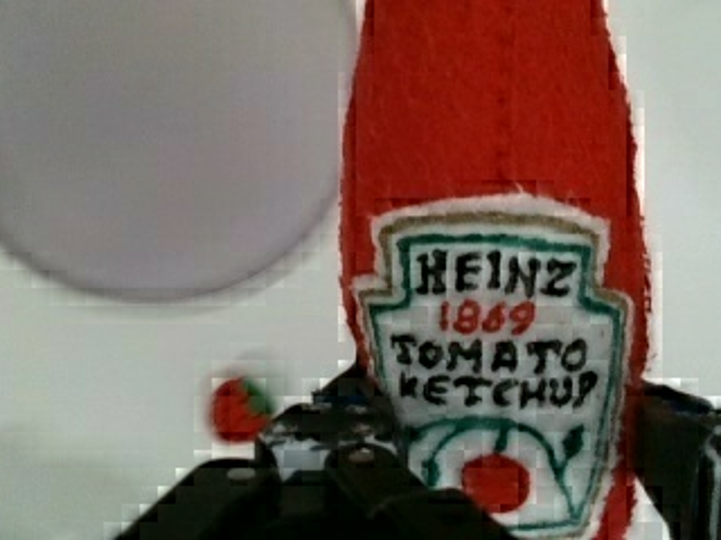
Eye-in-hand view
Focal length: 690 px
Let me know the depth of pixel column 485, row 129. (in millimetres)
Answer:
120 mm
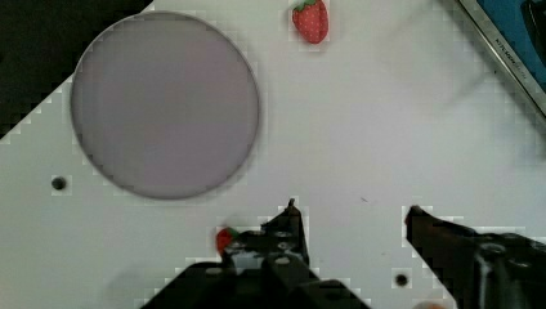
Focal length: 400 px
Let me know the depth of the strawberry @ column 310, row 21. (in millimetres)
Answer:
510 mm
